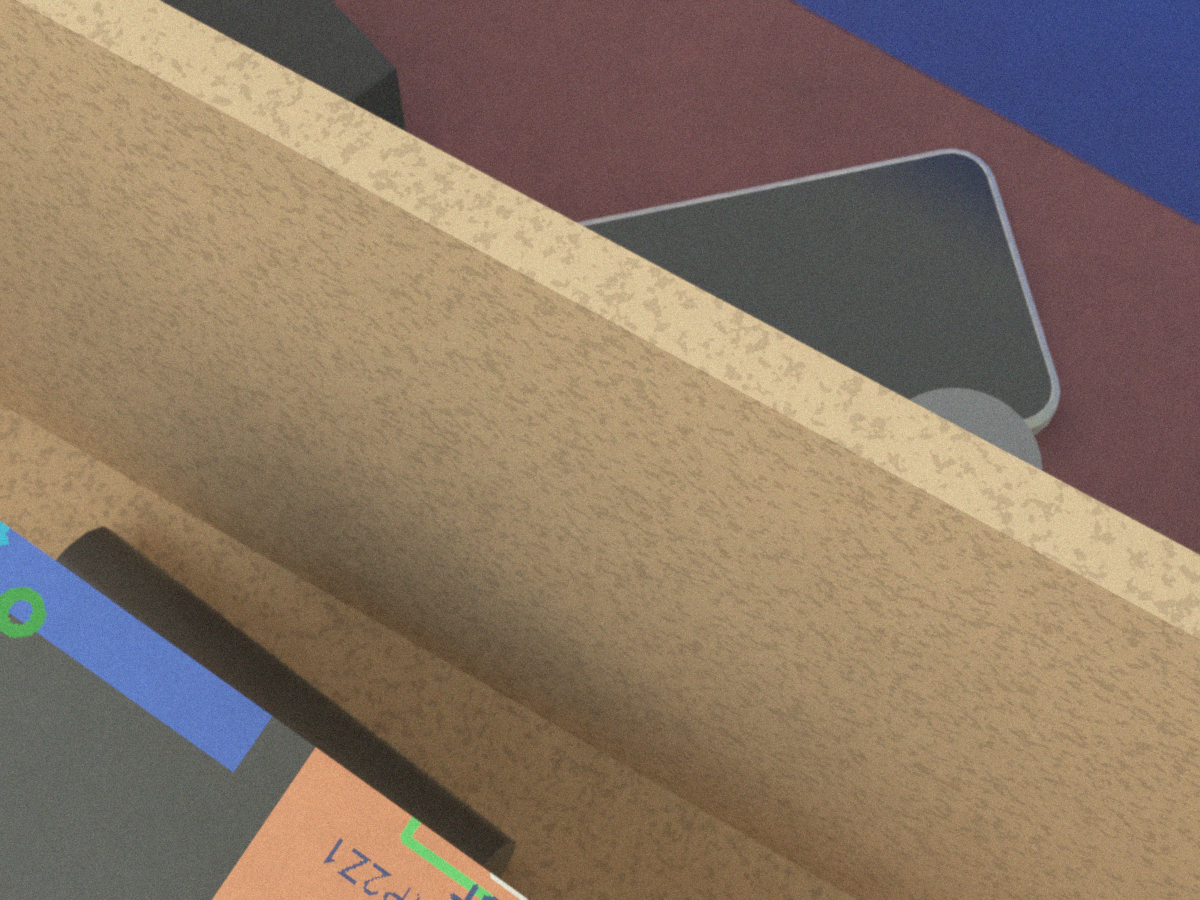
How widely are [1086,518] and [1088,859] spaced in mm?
113

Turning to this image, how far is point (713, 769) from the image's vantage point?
0.519 m

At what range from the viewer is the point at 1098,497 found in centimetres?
58.0

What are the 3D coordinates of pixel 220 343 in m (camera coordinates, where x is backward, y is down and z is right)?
(-0.459, -0.019, -0.066)

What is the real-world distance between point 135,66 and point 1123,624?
0.513ft

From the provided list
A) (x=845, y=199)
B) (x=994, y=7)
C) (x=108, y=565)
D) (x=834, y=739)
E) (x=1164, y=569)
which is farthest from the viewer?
(x=994, y=7)

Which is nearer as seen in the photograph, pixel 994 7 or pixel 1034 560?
pixel 1034 560

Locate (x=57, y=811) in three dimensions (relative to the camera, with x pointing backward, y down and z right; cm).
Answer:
(-38.9, 5.3, -8.0)

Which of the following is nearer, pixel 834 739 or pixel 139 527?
pixel 834 739

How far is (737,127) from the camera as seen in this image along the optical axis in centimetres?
61.6

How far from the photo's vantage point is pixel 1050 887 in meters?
0.463

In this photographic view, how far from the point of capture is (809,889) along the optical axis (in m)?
0.545

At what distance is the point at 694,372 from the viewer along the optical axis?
35.4cm

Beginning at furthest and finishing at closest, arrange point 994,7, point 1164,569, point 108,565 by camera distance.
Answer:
1. point 994,7
2. point 108,565
3. point 1164,569

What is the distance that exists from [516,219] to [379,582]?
0.190m

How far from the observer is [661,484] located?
39.8 cm

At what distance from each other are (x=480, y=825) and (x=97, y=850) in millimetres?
149

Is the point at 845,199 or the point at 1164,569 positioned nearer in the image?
the point at 1164,569

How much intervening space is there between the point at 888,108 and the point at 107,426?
0.649ft

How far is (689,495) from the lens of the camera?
395 mm

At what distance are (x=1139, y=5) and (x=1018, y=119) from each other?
0.116m

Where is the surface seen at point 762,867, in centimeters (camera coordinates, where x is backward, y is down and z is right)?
(-54.6, 8.6, 3.4)

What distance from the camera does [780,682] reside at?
44.8cm
